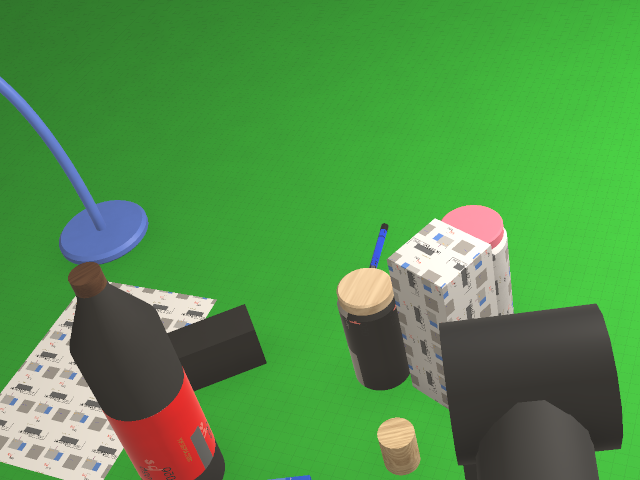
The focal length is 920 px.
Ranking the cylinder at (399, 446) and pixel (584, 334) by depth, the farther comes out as the cylinder at (399, 446).
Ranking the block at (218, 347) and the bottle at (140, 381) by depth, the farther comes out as the block.
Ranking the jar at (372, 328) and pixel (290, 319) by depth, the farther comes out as pixel (290, 319).
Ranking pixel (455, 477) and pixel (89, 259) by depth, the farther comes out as pixel (89, 259).
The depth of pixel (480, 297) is 92.0 cm.
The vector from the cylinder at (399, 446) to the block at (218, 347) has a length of 25.9 cm.
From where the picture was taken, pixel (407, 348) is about 99.2 cm away.
